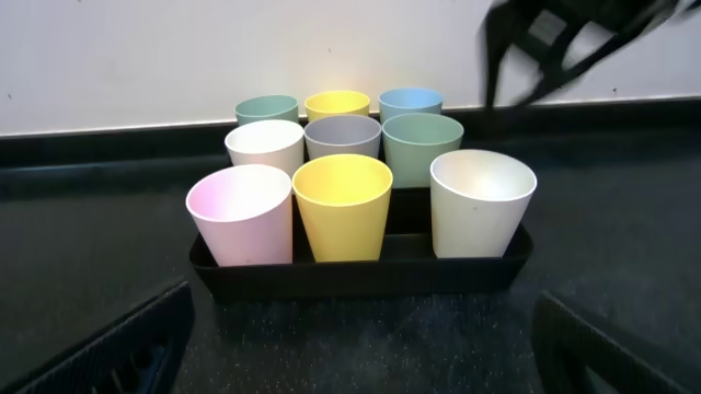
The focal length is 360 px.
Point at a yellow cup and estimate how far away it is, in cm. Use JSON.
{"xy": [342, 182], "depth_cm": 30.6}
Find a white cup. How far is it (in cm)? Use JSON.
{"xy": [483, 182], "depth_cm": 29.3}
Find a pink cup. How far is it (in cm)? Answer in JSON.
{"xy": [239, 200], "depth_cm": 29.1}
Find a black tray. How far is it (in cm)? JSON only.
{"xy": [408, 273], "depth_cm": 27.2}
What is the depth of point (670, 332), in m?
0.250
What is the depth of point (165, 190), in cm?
45.0
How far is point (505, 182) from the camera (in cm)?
28.2
